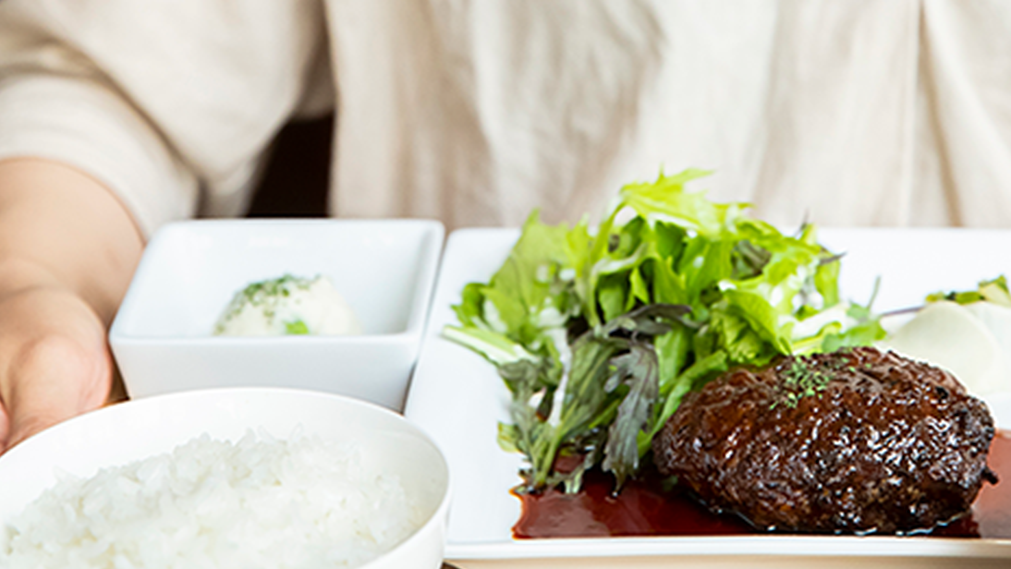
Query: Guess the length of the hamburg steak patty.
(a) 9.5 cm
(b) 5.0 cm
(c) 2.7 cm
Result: a
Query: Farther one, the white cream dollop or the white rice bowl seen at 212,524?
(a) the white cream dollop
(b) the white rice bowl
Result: a
